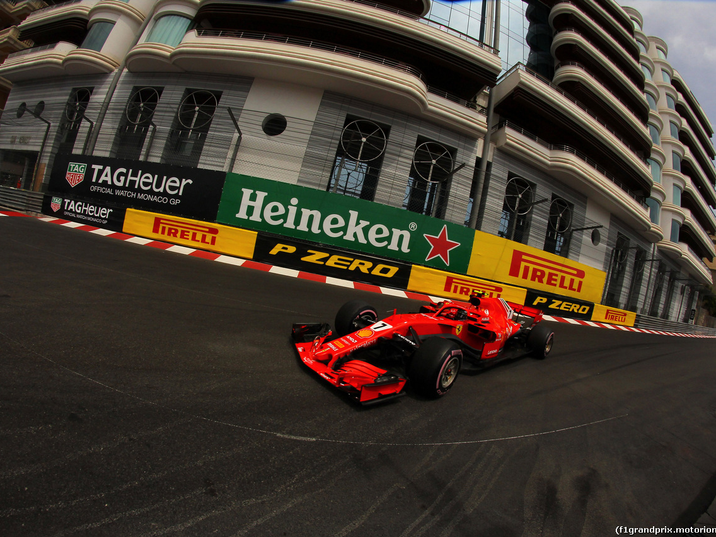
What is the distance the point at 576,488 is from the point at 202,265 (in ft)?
23.0

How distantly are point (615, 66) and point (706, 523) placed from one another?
27.1 meters

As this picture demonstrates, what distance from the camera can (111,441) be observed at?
1.67 meters

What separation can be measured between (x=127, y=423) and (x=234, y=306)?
108 inches

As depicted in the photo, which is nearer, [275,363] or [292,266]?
[275,363]

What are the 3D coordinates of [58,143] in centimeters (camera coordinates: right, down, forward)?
(-1560, -651, 1692)

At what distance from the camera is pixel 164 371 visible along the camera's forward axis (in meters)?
2.49

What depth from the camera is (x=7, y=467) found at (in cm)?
139

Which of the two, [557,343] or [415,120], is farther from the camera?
[415,120]

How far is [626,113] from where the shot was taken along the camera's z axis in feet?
62.4

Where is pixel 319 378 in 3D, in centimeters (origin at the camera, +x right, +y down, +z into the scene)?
(-34, 100, 291)

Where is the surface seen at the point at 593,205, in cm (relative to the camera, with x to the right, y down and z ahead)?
(1286, -342, 1730)

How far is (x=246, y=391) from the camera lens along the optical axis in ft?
8.07

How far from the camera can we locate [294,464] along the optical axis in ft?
6.05

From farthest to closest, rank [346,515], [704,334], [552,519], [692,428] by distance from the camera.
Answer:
[704,334] > [692,428] > [552,519] > [346,515]

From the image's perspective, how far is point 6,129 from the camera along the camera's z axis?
18965 millimetres

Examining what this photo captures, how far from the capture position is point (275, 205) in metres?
9.97

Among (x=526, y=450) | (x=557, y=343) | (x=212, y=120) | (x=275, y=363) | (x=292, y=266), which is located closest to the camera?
(x=526, y=450)

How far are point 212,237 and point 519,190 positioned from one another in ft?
44.8

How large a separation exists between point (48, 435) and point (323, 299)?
15.1ft

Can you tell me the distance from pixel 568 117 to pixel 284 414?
62.6 ft

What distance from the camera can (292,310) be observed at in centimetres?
490

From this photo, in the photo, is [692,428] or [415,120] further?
[415,120]
